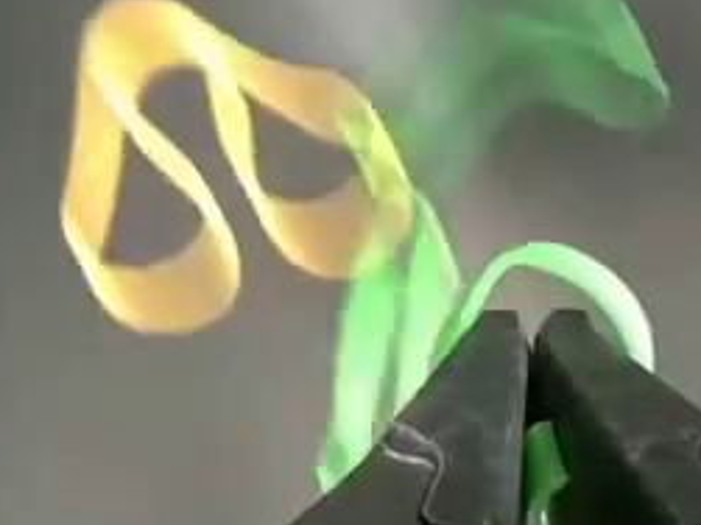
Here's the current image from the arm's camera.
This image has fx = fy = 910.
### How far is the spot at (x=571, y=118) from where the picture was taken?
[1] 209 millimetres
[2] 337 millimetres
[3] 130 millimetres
1

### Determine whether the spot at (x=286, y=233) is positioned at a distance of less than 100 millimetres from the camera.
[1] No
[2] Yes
1

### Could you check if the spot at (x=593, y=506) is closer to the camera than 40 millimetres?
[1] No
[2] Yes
1

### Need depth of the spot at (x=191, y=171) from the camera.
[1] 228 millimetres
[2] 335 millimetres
1

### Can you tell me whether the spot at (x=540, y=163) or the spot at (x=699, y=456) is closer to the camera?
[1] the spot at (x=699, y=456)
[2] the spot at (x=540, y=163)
1

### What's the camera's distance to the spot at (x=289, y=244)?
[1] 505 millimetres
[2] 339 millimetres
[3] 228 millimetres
3

